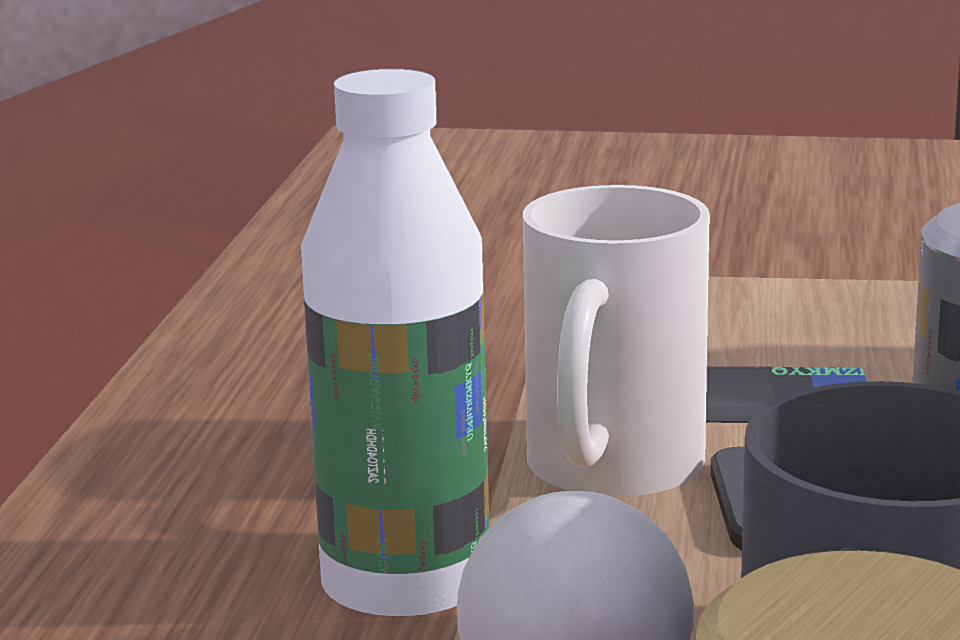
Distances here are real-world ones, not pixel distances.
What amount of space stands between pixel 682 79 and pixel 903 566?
3.545 meters

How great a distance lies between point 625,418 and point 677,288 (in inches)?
1.94

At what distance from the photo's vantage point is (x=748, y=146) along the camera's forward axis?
1109 millimetres

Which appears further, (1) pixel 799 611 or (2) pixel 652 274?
(2) pixel 652 274

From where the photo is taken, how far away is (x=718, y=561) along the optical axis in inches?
25.94

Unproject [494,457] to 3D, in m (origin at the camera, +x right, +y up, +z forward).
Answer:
(0.005, -0.051, 0.739)

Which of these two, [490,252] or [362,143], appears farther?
[490,252]

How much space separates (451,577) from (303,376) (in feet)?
0.669

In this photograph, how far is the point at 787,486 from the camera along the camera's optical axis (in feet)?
1.655

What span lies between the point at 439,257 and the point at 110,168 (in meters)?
2.907

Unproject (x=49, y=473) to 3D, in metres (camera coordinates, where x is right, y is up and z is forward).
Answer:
(-0.158, -0.056, 0.736)

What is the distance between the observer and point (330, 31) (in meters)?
4.354

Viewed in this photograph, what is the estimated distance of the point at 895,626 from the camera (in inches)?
14.85

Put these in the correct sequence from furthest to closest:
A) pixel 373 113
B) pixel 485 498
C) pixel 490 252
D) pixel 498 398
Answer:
pixel 490 252, pixel 498 398, pixel 485 498, pixel 373 113

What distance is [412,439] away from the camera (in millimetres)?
609

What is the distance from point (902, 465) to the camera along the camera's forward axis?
56.6cm

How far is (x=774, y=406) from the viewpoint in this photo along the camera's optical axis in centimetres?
54.7
